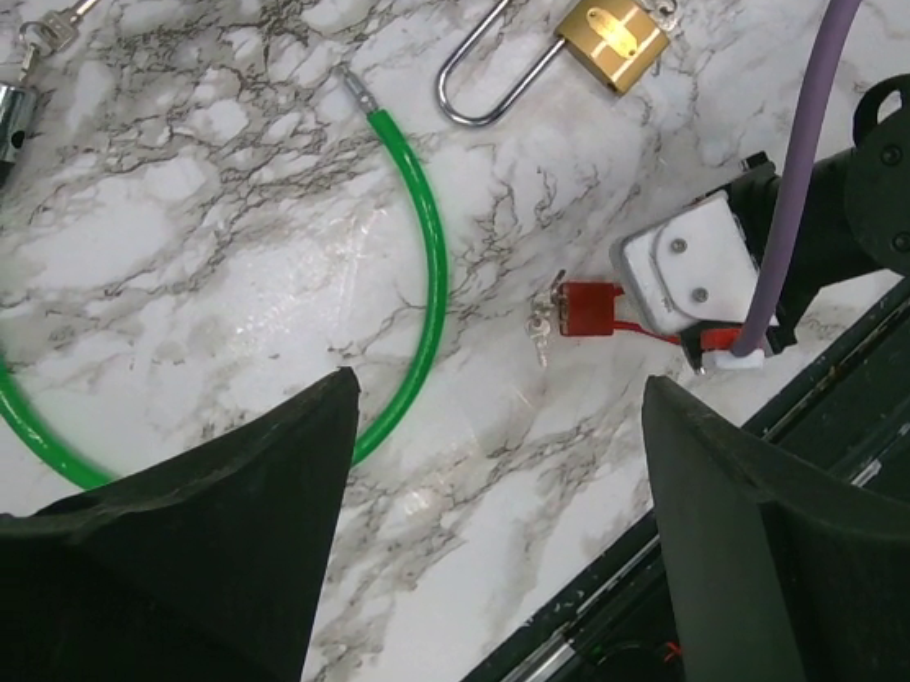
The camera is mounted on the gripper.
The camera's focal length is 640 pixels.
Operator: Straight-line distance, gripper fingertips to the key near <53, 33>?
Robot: Looks like 14.3 in.
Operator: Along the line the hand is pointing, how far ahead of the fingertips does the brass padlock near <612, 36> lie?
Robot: 11.3 in from the fingertips.
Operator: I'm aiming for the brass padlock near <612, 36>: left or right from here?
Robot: Right, no doubt.
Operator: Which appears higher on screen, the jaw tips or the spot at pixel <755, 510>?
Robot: The jaw tips are higher in the image.
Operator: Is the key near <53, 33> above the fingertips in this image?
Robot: Yes.
